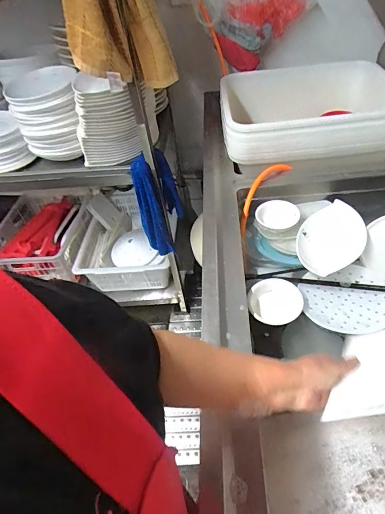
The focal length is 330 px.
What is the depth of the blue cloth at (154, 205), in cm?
119.0
